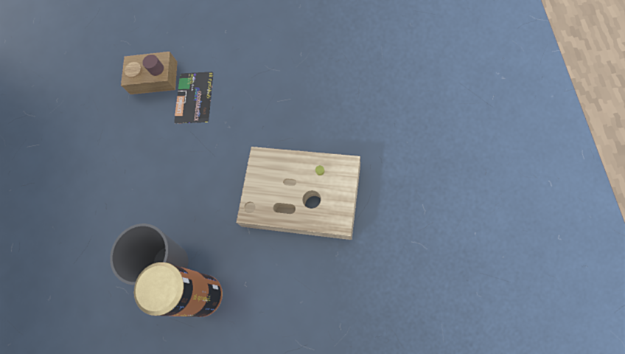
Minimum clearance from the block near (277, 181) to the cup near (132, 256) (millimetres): 79 mm
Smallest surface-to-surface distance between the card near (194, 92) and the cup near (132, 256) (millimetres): 181 mm
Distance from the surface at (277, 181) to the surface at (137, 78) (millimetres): 277 mm
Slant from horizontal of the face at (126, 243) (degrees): 83°
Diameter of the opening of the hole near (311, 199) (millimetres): 25 mm
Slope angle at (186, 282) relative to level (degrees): 90°
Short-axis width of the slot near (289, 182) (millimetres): 10 mm
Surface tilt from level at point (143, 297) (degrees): 0°
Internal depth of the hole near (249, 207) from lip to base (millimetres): 4 mm
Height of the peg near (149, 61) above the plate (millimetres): 21 mm
